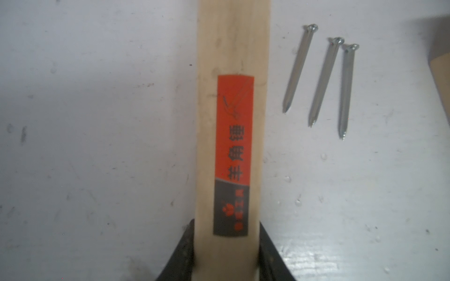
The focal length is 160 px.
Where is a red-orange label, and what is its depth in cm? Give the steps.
Location: (235, 86)
Endpoints: (215, 155), (250, 156)
Size in pixels = √((250 − 215)² + (156 − 155)²) = 35 px
True size ≈ 1.4 cm
Distance = focal length × true size ÷ size in pixels = 160 × 1.4 ÷ 35 = 6.4 cm
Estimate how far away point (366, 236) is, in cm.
9.7
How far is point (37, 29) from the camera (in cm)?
11.4
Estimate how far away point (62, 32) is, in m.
0.11
